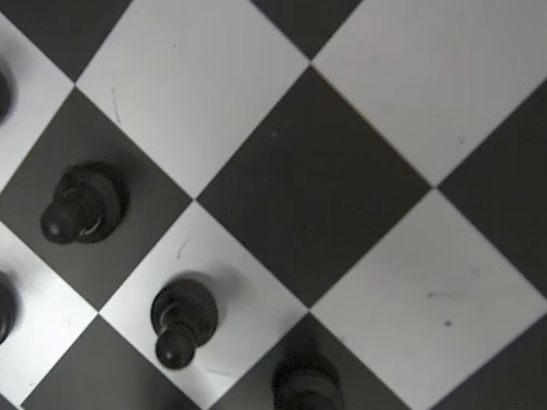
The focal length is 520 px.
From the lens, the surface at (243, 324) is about 12.4 cm away.
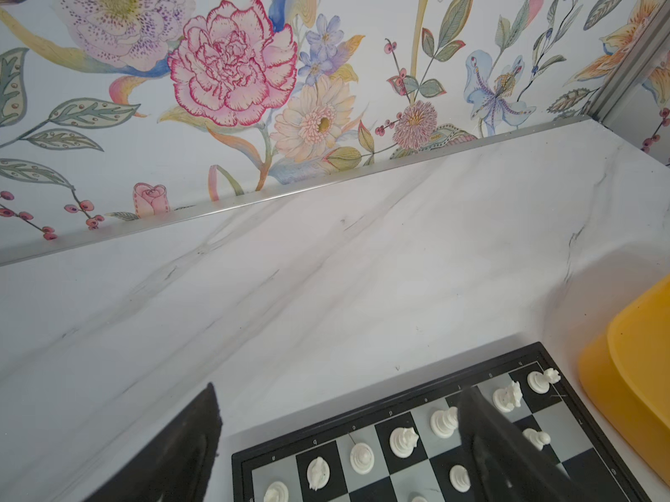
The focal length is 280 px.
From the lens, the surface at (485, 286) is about 35.6 cm away.
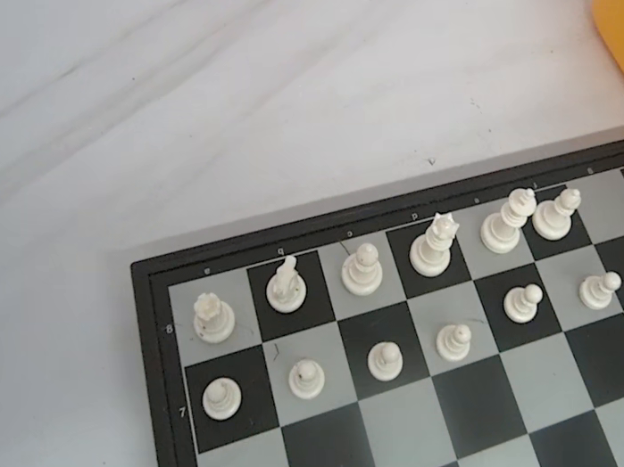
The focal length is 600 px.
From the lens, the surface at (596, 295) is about 28.8 cm away.
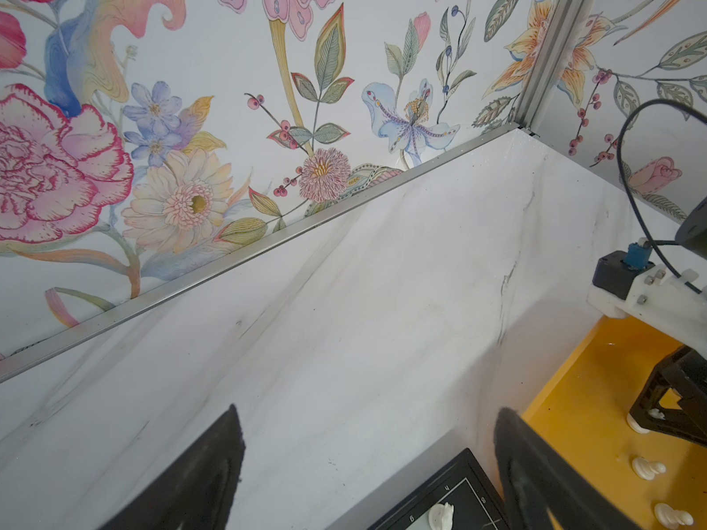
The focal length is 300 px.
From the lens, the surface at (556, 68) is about 53.1 cm away.
